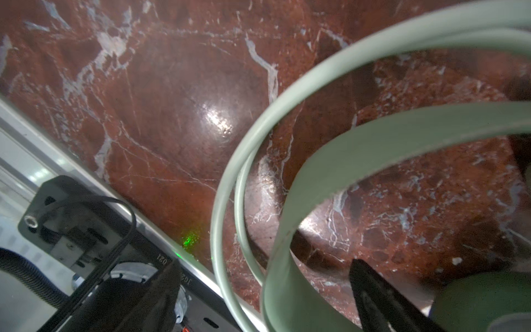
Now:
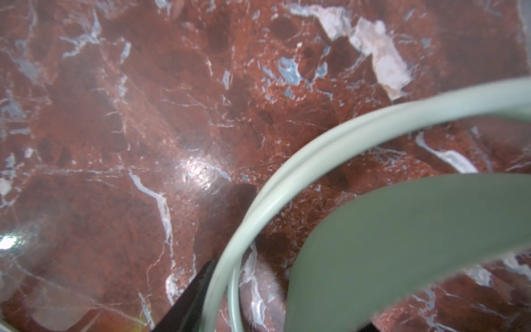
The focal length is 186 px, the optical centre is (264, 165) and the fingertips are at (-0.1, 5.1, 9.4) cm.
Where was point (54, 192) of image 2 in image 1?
[167, 57]
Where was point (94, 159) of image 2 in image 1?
[212, 18]
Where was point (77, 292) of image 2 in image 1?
[176, 164]
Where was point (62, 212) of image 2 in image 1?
[172, 80]
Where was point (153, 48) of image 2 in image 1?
out of view
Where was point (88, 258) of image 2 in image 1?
[191, 132]
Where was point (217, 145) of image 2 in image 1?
[346, 8]
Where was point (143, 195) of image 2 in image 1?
[255, 66]
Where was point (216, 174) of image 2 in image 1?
[335, 46]
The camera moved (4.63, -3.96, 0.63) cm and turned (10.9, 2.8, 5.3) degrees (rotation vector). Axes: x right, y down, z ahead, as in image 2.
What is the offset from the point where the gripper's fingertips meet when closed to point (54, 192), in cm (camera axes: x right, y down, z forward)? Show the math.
In image 1: (167, 57)
Lens distortion: small
Corrected for the turn = (167, 57) rotated by (-10.9, -2.8, -5.3) degrees = (156, 107)
Shift in x = 156 - 54 = 102 px
Pixels from centre = 156 - 264 = -108 px
Depth = (focal length · move right - pixels from centre · move ahead) / shift = (186 · 4.63 - (-108) · 0.63) / 102 = (861.18 - (-68.04)) / 102 = 929.22 / 102 = 9.1 cm
Right of the camera = (x - centre x) · depth / focal length = (54 - 264) · 9.1 / 186 = -10.3 cm
Down from the camera = (y - centre y) · depth / focal length = (192 - 165) · 9.1 / 186 = 1.3 cm
Offset = (right, down, depth) - fingertips = (-10.3, 1.3, 9.1) - (-0.1, 5.1, 9.4) = (-10.2, -3.8, -0.3) cm
If I closed now, would that point be between the fingertips? no
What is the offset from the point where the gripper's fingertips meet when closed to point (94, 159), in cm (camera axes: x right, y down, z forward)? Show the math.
In image 1: (212, 18)
Lens distortion: small
Corrected for the turn = (212, 18) rotated by (-10.9, -2.8, -5.3) degrees = (198, 72)
Shift in x = 198 - 94 = 104 px
Pixels from centre = 198 - 264 = -66 px
Depth = (focal length · move right - pixels from centre · move ahead) / shift = (186 · 4.63 - (-66) · 0.63) / 104 = (861.18 - (-41.58)) / 104 = 902.76 / 104 = 8.7 cm
Right of the camera = (x - centre x) · depth / focal length = (94 - 264) · 8.7 / 186 = -8.0 cm
Down from the camera = (y - centre y) · depth / focal length = (159 - 165) · 8.7 / 186 = -0.3 cm
Offset = (right, down, depth) - fingertips = (-8.0, -0.3, 8.7) - (-0.1, 5.1, 9.4) = (-7.9, -5.4, -0.7) cm
If I closed now, would that point be between the fingertips? no
